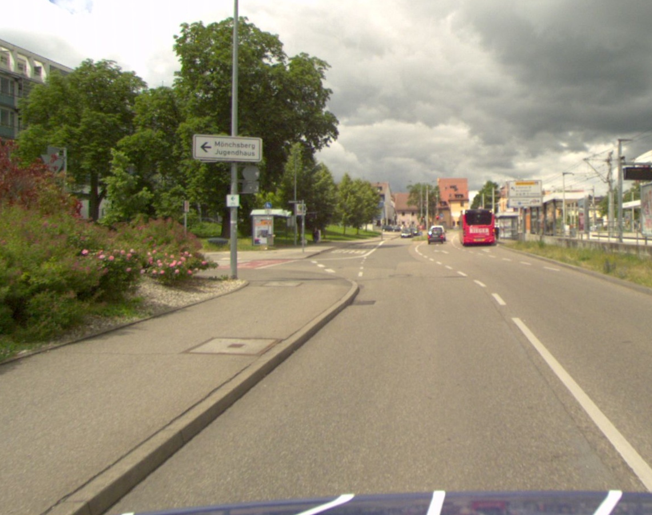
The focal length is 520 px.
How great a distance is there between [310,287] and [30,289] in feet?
24.2

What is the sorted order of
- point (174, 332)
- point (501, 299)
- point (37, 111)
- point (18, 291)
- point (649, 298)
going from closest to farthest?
point (18, 291), point (174, 332), point (649, 298), point (501, 299), point (37, 111)

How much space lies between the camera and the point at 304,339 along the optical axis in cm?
795

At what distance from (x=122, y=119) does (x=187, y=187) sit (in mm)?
8878

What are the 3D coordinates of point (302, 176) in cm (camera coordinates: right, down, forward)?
(-178, -828, 5420)

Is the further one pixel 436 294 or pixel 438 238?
pixel 438 238

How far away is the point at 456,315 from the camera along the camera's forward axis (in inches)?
379

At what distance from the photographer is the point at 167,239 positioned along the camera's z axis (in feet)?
43.1

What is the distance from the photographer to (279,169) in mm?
47431

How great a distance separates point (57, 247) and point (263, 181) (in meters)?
33.1

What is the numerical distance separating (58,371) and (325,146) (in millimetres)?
40576

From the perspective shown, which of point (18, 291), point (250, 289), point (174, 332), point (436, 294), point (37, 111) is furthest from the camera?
point (37, 111)

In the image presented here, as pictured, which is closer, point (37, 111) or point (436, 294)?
point (436, 294)

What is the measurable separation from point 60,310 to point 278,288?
6736mm

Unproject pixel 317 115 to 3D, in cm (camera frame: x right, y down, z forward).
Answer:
(-28, -1149, 4274)

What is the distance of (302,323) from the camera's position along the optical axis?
9121mm

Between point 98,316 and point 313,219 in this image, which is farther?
point 313,219

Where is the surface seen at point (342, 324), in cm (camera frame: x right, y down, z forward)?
(41, 119, 947)

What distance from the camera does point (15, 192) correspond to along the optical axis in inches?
466

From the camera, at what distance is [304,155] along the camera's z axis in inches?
1824

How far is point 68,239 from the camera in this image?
30.2 ft

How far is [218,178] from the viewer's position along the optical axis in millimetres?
41711

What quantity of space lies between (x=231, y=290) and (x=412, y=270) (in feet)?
27.5
